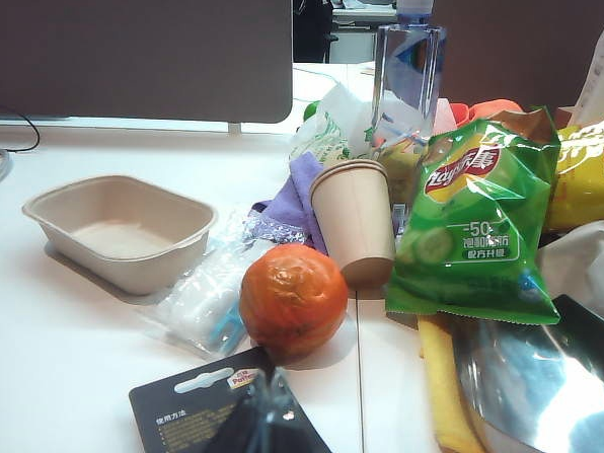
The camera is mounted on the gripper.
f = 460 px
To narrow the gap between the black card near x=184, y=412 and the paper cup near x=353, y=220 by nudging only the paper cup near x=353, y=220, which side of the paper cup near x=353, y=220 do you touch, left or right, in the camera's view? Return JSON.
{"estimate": "right"}
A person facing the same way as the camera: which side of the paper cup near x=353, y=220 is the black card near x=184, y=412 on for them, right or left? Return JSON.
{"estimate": "left"}
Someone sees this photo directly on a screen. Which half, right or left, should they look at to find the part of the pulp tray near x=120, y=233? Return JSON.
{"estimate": "left"}
